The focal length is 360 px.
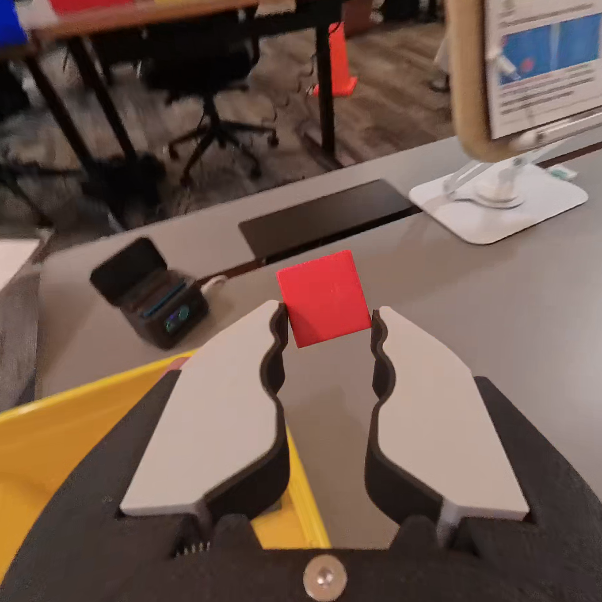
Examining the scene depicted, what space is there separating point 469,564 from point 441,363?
53 millimetres

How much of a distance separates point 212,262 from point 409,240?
27.0cm

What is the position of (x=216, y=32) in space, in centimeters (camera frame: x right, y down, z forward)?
(-30.5, -100.2, 149.5)

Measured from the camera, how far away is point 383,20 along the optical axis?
4327 millimetres

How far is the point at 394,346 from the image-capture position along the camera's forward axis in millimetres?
100

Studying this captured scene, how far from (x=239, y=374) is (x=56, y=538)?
0.046 m

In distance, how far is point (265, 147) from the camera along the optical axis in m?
2.350

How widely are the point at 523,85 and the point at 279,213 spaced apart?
1.114 feet

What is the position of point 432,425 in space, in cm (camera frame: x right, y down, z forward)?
(2.9, 2.8, 7.4)

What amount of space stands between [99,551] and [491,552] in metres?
0.062

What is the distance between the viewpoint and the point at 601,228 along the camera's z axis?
0.462 m

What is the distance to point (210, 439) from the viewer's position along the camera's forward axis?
0.074m

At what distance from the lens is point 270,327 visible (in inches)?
4.44

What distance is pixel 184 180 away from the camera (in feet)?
6.877

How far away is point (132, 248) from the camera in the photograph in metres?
0.392

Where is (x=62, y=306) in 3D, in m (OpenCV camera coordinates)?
(-0.293, 0.012, 0.473)

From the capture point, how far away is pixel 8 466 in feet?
0.872
